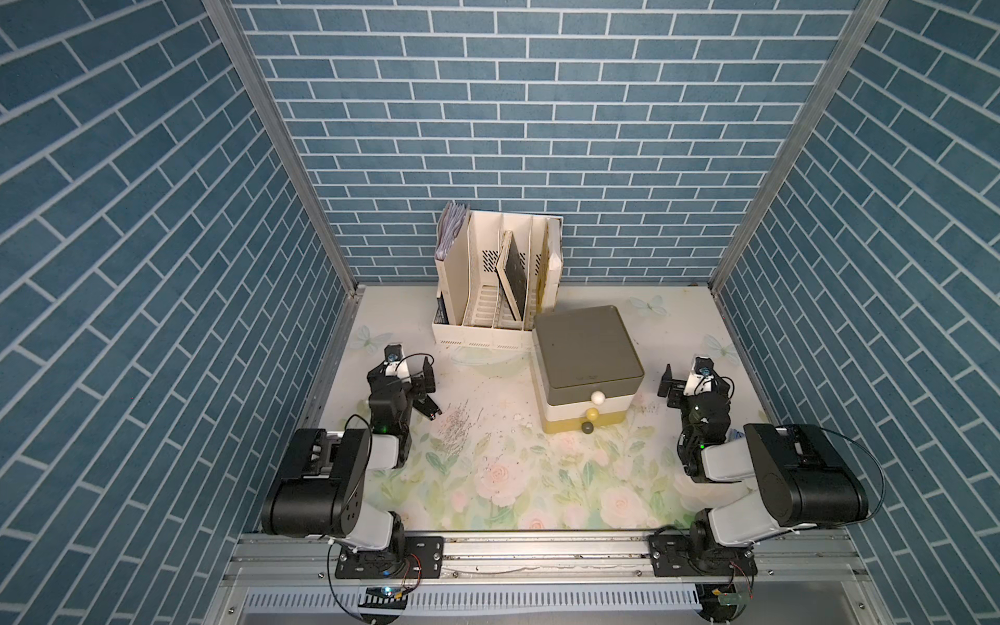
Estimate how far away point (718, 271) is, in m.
1.23
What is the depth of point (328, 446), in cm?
51.9
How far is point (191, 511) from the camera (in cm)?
65.6
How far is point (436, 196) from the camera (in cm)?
102.8
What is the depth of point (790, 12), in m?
0.73
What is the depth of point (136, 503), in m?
0.56
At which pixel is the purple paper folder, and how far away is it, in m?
(455, 214), 0.975 m
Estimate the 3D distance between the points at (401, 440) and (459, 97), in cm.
73.0
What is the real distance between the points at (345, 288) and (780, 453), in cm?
120.2
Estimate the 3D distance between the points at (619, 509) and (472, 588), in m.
0.33
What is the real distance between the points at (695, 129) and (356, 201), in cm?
87.5
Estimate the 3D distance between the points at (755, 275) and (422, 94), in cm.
98.0
